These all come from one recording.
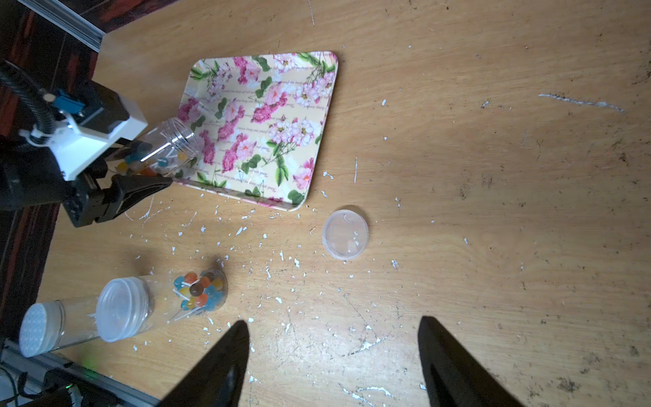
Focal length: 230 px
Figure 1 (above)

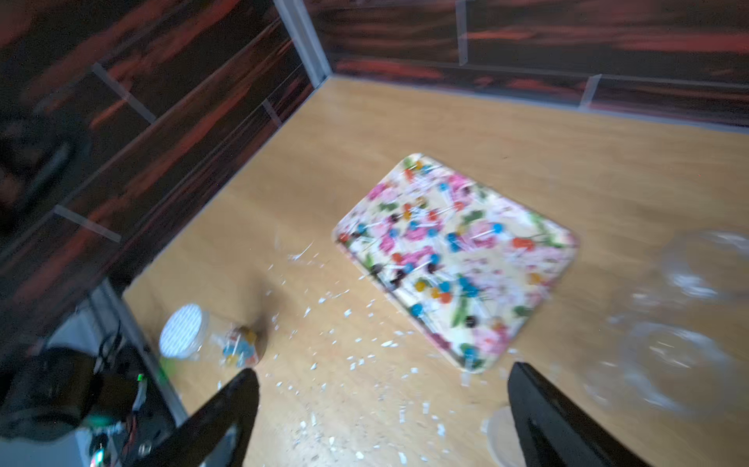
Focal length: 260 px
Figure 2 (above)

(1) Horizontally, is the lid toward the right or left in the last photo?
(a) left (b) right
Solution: (a) left
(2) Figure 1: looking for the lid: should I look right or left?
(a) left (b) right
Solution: (a) left
